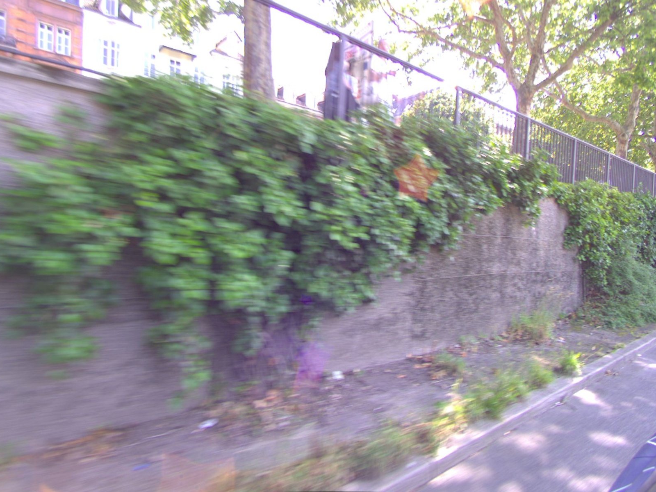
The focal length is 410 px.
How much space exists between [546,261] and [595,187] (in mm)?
1987

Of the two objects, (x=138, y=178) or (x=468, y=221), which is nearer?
(x=138, y=178)

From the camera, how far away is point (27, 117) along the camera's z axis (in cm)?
229

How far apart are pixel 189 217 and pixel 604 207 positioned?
314 inches

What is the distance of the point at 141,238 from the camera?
2.39 m

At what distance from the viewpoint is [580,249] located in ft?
24.9

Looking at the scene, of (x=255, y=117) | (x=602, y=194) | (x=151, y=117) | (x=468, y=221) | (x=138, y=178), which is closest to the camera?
(x=138, y=178)

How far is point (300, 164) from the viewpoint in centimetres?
323

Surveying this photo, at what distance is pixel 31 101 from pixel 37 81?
116mm

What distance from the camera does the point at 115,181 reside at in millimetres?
2314

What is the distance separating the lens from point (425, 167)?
12.7 feet

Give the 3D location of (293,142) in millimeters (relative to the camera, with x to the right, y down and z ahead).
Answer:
(-256, -744, 3038)

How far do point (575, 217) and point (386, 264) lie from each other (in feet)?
18.3

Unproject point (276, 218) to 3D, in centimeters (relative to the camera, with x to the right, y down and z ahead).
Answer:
(-34, -18, 272)

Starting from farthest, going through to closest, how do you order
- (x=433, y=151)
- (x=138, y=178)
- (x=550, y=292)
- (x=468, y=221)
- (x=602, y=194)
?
(x=602, y=194), (x=550, y=292), (x=468, y=221), (x=433, y=151), (x=138, y=178)

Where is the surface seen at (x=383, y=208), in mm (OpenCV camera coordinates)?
(512, -333, 3709)

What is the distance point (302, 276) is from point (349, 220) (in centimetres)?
57

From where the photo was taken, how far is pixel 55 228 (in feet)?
6.95

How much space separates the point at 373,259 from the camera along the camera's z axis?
10.9 feet

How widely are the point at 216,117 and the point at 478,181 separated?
298 cm

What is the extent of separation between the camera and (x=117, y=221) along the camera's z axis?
2.27m

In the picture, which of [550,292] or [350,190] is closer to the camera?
[350,190]
